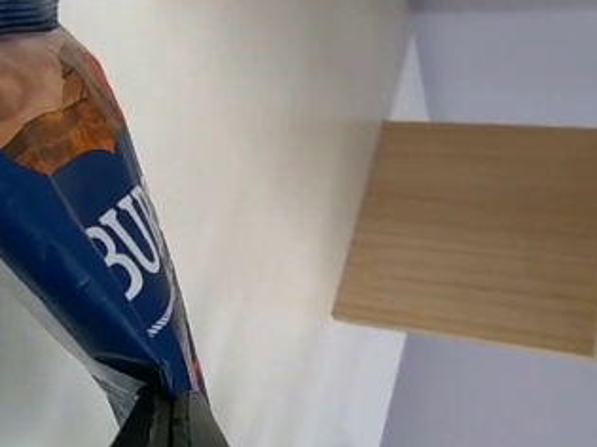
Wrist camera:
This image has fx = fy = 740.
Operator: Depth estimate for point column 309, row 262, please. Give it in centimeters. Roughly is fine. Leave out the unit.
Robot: 57
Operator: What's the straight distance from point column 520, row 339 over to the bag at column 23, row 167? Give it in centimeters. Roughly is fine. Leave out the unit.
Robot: 53
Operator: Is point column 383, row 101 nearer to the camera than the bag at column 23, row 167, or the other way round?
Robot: bag at column 23, row 167
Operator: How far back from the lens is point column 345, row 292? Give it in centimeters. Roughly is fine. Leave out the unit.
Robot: 65
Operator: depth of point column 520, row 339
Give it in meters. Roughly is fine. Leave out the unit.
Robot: 0.59
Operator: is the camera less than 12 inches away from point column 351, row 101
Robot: nope
